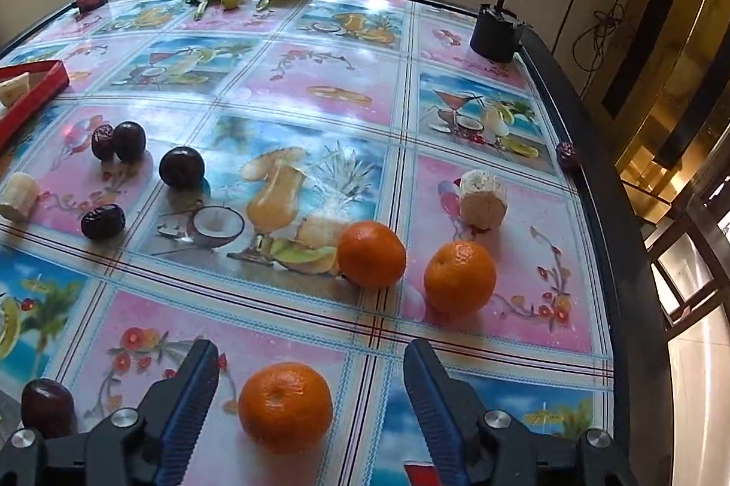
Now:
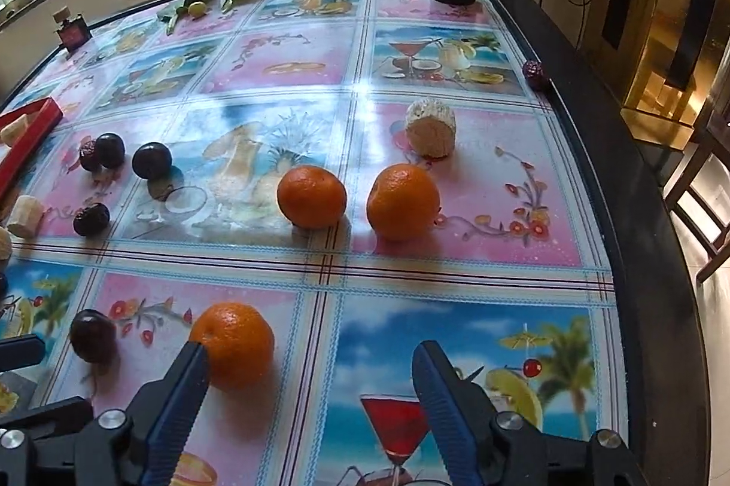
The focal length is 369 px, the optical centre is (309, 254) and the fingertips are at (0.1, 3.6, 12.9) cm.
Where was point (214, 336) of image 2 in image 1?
[276, 401]
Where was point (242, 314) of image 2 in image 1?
[305, 379]
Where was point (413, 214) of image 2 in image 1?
[472, 294]
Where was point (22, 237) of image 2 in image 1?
[10, 219]
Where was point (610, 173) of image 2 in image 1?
[622, 268]
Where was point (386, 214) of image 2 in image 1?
[449, 291]
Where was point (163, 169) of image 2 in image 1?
[193, 180]
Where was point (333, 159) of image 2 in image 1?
[383, 211]
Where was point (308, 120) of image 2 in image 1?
[356, 160]
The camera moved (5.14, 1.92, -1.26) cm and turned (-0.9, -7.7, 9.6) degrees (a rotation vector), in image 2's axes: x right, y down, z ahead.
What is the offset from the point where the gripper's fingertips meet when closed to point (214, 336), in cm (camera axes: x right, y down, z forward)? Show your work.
Same point in image 1: (276, 401)
Lens distortion: small
Corrected for the turn = (276, 401) rotated by (0.9, 7.7, -9.6) degrees = (350, 394)
Parallax in x = 350 - 214 = 136 px
Pixels from centre = 350 - 309 = 41 px
Depth = (focal length * move right - pixels from centre * move ahead) / parallax = (369 * 5.14 - 41 * (-1.26)) / 136 = (1896.66 - (-51.66)) / 136 = 1948.32 / 136 = 14.3 cm
Right of the camera ~ -3.8 cm
Down from the camera ~ 3.3 cm
Offset = (right, down, depth) - fingertips = (-3.8, 3.3, 14.3) - (0.1, 3.6, 12.9) = (-3.9, -0.3, 1.4) cm
Would closing now pinch that exact spot? maybe
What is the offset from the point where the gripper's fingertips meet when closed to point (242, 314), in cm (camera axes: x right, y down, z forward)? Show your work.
Same point in image 1: (305, 379)
Lens distortion: small
Corrected for the turn = (305, 379) rotated by (0.9, 7.7, -9.6) degrees = (375, 369)
Parallax in x = 375 - 242 = 133 px
Pixels from centre = 375 - 309 = 66 px
Depth = (focal length * move right - pixels from centre * move ahead) / parallax = (369 * 5.14 - 66 * (-1.26)) / 133 = (1896.66 - (-83.16)) / 133 = 1979.82 / 133 = 14.9 cm
Right of the camera = (x - centre x) * depth / focal length = (242 - 309) * 14.9 / 369 = -2.7 cm
Down from the camera = (y - centre y) * depth / focal length = (314 - 254) * 14.9 / 369 = 2.4 cm
Offset = (right, down, depth) - fingertips = (-2.7, 2.4, 14.9) - (0.1, 3.6, 12.9) = (-2.8, -1.2, 2.0) cm
Would closing now pinch that exact spot? no
